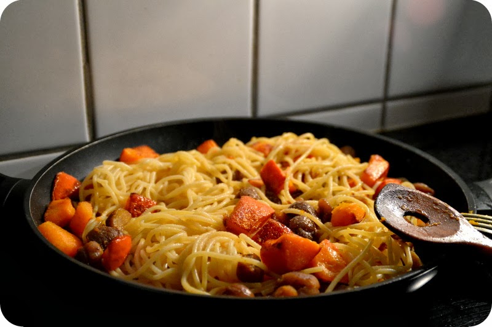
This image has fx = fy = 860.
Operator: How long does the food in pan measure from end to end in millimetres? No need to be exact.
Robot: 245
Operator: depth of the orange squash piece at pixel (288,253)
I need it in millimetres. No need to be exact.
Robot: 486
